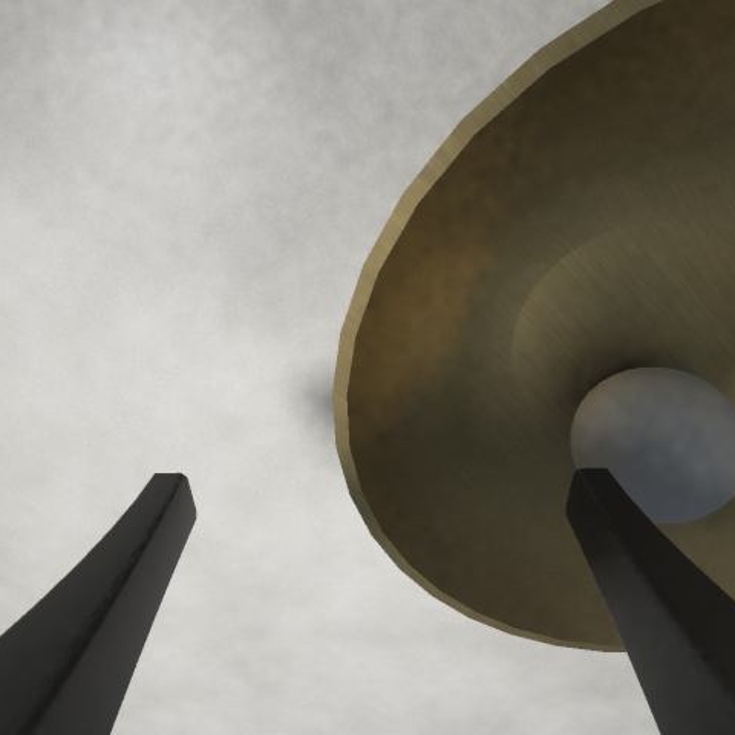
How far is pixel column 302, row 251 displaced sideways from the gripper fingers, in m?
left by 0.021 m

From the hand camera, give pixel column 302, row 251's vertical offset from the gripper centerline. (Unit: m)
up by 0.039 m

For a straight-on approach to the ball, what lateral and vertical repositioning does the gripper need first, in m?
right by 0.063 m / up by 0.008 m

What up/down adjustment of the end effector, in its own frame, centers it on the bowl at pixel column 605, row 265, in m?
up by 0.037 m

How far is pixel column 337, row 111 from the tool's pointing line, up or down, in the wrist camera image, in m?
up by 0.072 m

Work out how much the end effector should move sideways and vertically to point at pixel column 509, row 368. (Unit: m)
right by 0.038 m / up by 0.007 m

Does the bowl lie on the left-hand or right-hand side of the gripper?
right

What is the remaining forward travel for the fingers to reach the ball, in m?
0.008 m

